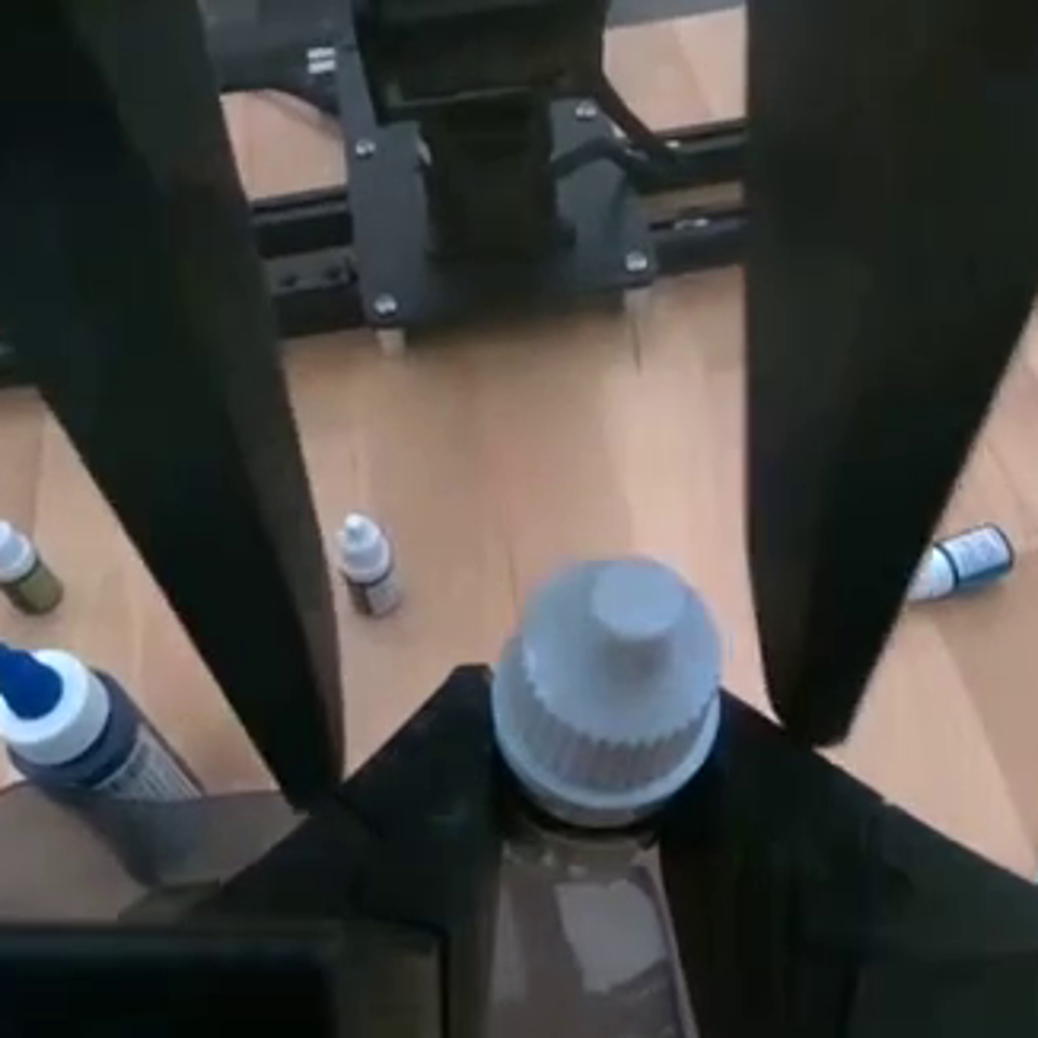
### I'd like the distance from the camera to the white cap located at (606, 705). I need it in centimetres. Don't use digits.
Seven centimetres.

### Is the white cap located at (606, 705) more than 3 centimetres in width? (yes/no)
No.

